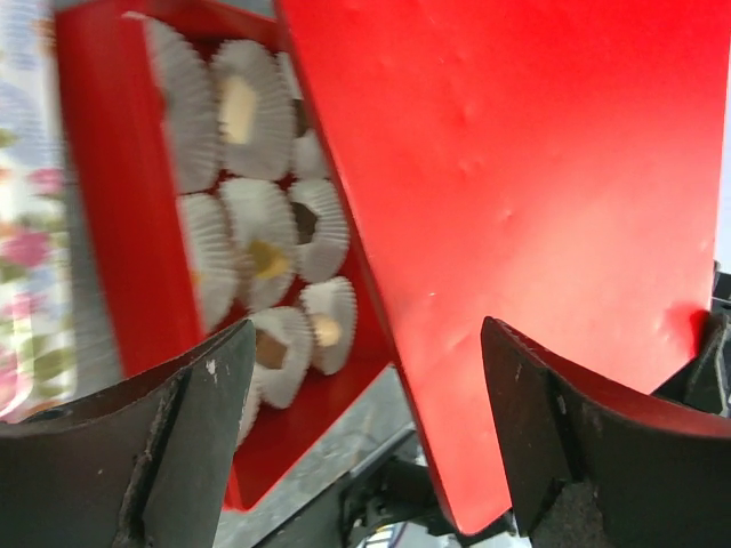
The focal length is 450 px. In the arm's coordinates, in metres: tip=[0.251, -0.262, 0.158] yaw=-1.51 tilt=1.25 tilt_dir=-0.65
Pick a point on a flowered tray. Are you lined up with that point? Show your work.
Flowered tray: at (37, 322)
Spot straight below the gripper: (149, 310)
Offset right in the image ≈ -0.028 m
Offset up in the image ≈ -0.003 m
Image right, in the arm's axes = (cos(yaw), sin(yaw)) = (cos(-1.51), sin(-1.51)) = (0.061, -0.998)
Image up, in the arm's axes = (-sin(yaw), cos(yaw)) = (0.998, 0.061)
Move = offset right * image right + offset up * image up = -0.028 * (0.061, -0.998) + (-0.003) * (0.998, 0.061) = (-0.005, 0.028) m
Target = tip + move = (0.251, -0.262) + (-0.005, 0.028) = (0.246, -0.234) m
Length of the move = sqrt((-0.005)^2 + 0.028^2) = 0.028 m
Lined up (within 0.02 m)? 0.028 >= 0.02, so no
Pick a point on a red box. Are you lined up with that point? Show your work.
Red box: at (118, 139)
Spot straight below the gripper: (149, 310)
Offset right in the image ≈ -0.011 m
Offset up in the image ≈ 0.073 m
Image right, in the arm's axes = (cos(yaw), sin(yaw)) = (cos(-1.51), sin(-1.51)) = (0.061, -0.998)
Image up, in the arm's axes = (-sin(yaw), cos(yaw)) = (0.998, 0.061)
Move = offset right * image right + offset up * image up = -0.011 * (0.061, -0.998) + 0.073 * (0.998, 0.061) = (0.072, 0.015) m
Target = tip + move = (0.251, -0.262) + (0.072, 0.015) = (0.323, -0.247) m
Length of the move = sqrt(0.072^2 + 0.015^2) = 0.074 m
Lined up (within 0.02 m)? 0.074 >= 0.02, so no
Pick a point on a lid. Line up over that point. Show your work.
Lid: at (523, 147)
Spot straight below the gripper: (149, 310)
Offset right in the image ≈ 0.053 m
Offset up in the image ≈ 0.066 m
Image right, in the arm's axes = (cos(yaw), sin(yaw)) = (cos(-1.51), sin(-1.51)) = (0.061, -0.998)
Image up, in the arm's axes = (-sin(yaw), cos(yaw)) = (0.998, 0.061)
Move = offset right * image right + offset up * image up = 0.053 * (0.061, -0.998) + 0.066 * (0.998, 0.061) = (0.069, -0.049) m
Target = tip + move = (0.251, -0.262) + (0.069, -0.049) = (0.320, -0.311) m
Length of the move = sqrt(0.069^2 + (-0.049)^2) = 0.085 m
Already lined up (within 0.02 m)? 0.085 >= 0.02, so no
